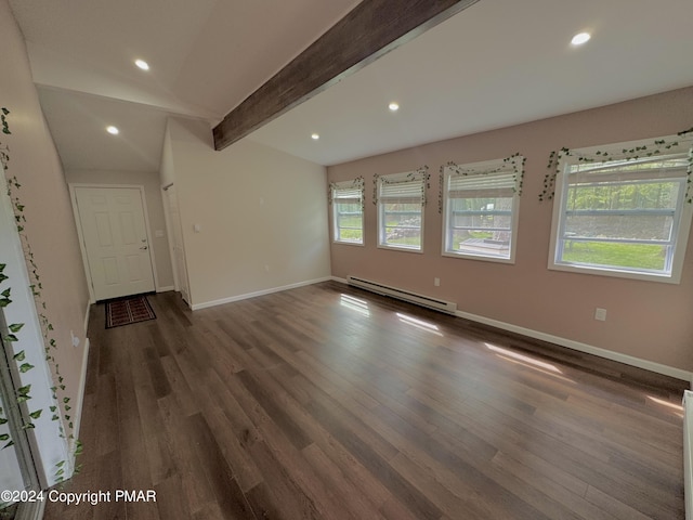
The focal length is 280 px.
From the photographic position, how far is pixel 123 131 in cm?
402

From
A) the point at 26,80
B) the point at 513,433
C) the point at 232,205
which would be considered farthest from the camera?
the point at 232,205

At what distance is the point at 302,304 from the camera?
14.8 ft

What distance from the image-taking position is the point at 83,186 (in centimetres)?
470

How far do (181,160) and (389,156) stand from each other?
3.13 m

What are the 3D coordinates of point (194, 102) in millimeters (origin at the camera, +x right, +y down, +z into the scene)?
(-1913, -1981, 3549)

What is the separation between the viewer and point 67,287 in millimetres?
2602

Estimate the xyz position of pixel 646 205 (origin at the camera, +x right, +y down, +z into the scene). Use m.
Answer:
(2.67, -0.49, 2.51)

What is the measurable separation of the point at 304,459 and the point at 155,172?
5.64 metres

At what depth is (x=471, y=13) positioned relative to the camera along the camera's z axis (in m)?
1.79

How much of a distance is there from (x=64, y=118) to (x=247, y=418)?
14.1 feet

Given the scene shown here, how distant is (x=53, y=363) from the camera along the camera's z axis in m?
1.68

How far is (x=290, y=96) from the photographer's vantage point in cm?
256

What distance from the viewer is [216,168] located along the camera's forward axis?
14.4 feet

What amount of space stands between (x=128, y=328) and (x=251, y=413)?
2.77 m

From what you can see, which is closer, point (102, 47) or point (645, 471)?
point (645, 471)

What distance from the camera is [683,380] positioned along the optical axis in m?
2.43

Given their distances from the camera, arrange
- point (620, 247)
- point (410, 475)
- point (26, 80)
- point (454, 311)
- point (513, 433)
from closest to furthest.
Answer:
point (410, 475) < point (513, 433) < point (26, 80) < point (620, 247) < point (454, 311)

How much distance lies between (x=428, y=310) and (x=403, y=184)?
1.99 meters

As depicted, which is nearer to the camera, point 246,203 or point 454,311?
point 454,311

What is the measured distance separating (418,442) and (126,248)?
575cm

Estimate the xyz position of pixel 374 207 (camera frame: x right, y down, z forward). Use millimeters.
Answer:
(489, -930, 4996)

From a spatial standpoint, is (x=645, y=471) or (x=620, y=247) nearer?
(x=645, y=471)
